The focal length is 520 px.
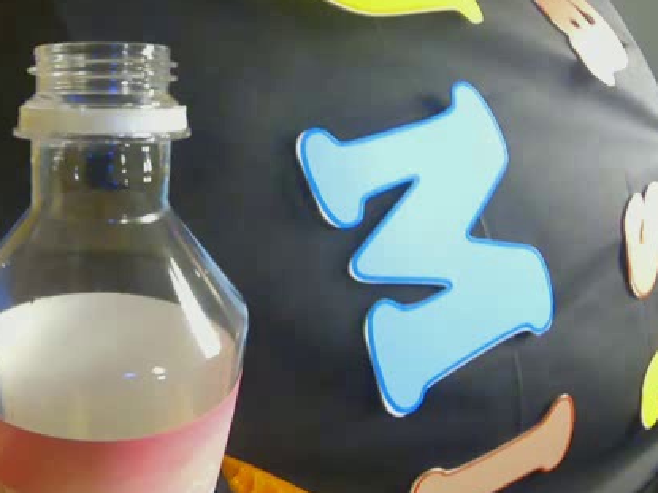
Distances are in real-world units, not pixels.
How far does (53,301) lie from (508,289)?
655 mm

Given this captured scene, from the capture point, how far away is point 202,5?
0.528m

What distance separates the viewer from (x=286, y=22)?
1.847 feet

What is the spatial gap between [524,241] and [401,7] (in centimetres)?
38.0

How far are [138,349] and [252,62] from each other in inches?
20.79

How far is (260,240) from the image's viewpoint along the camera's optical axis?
1.721 ft

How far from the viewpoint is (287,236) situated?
0.535 m

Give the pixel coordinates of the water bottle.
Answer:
(102,406)

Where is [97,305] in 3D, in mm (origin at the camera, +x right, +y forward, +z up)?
(-36, 75, -11)

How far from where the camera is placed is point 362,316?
0.563 meters

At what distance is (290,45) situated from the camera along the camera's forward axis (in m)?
0.561

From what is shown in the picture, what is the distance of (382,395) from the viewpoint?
57.1cm

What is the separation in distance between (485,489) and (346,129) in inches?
22.44

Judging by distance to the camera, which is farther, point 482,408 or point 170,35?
point 482,408

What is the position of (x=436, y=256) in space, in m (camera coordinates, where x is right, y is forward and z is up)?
(0.132, 0.607, -0.012)

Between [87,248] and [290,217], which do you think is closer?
[87,248]

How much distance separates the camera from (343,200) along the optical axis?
1.835ft

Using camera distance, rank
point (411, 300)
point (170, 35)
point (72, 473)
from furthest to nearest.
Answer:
point (411, 300), point (170, 35), point (72, 473)
